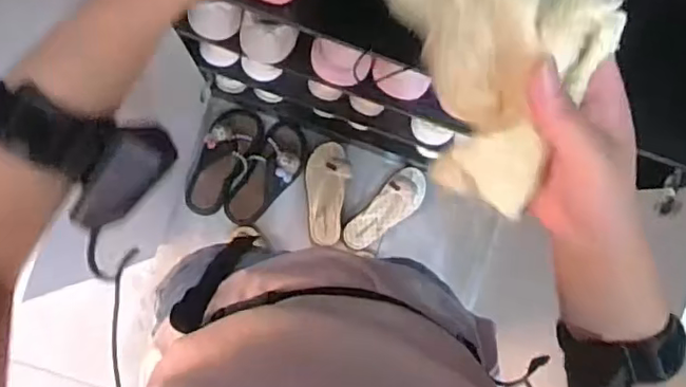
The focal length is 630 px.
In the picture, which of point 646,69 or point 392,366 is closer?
point 392,366

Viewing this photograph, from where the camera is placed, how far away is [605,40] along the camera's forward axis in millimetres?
299

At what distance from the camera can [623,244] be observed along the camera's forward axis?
14.15 inches

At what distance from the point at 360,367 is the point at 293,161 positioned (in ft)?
3.609

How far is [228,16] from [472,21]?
645 millimetres

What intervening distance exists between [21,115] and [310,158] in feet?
4.007

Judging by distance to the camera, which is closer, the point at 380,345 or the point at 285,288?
the point at 380,345

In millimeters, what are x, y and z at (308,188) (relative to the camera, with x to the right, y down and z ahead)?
(-84, -12, 1525)

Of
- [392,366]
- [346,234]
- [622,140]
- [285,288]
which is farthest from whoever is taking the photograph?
[346,234]

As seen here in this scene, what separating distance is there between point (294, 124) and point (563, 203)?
123.4cm

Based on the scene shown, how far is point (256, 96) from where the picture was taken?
146.8 centimetres

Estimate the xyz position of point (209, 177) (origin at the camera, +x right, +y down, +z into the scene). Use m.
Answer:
(-0.321, -0.039, 1.505)

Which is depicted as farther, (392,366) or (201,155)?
(201,155)

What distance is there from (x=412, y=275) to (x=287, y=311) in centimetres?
13.8

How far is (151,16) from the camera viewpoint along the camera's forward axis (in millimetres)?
317

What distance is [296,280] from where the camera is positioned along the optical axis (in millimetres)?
533

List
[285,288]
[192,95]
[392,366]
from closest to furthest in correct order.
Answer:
[392,366] → [285,288] → [192,95]

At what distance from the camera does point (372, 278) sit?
0.537m

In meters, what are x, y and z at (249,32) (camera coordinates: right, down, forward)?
(-0.140, -0.241, 0.939)

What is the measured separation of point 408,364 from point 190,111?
3.693 feet

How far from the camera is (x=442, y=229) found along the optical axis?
1.574 meters

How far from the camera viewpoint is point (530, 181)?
1.166ft
